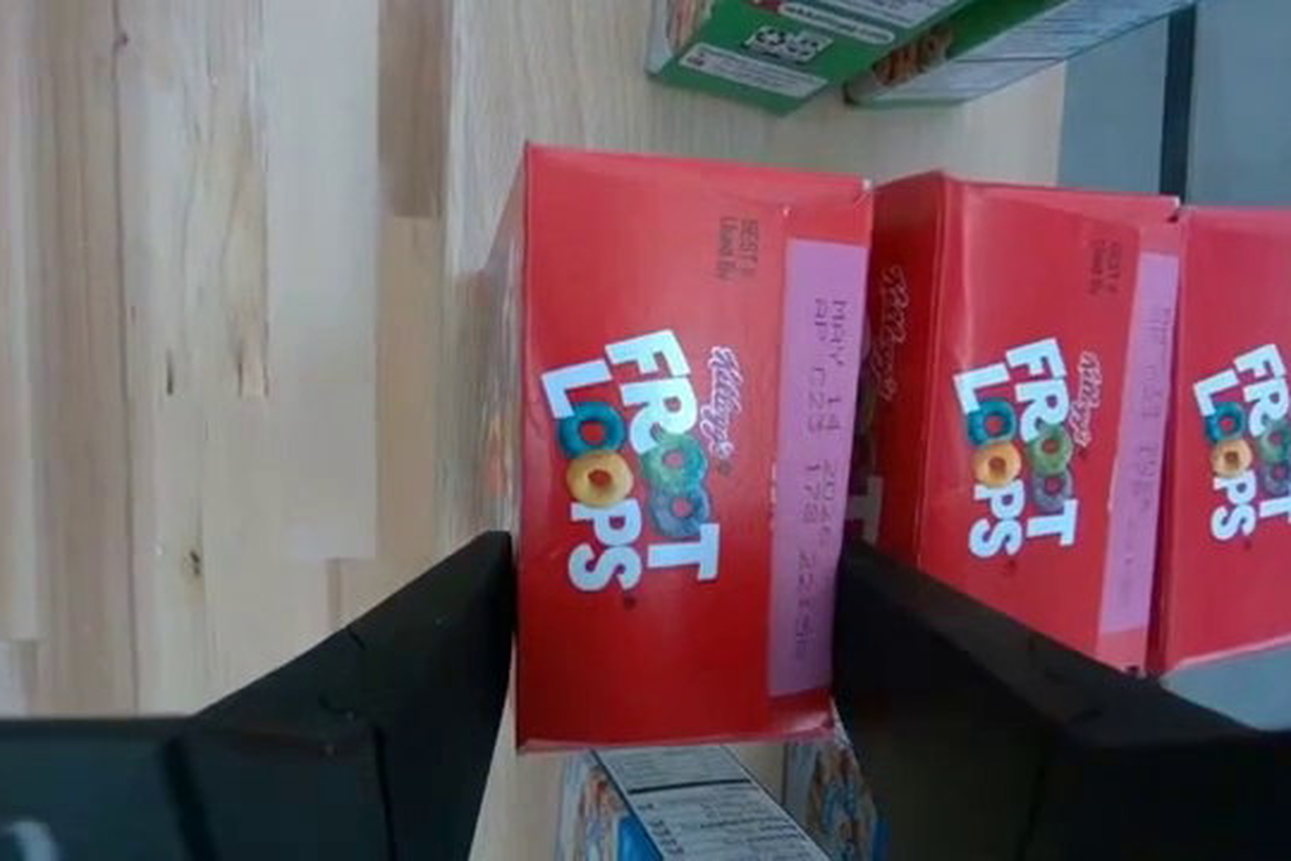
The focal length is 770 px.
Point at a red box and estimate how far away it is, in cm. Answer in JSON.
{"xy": [1258, 469], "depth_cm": 11.7}
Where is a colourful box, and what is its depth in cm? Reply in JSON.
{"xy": [677, 261], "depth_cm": 8.7}
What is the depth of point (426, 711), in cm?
6.9
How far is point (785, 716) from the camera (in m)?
0.096
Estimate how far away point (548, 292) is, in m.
0.085
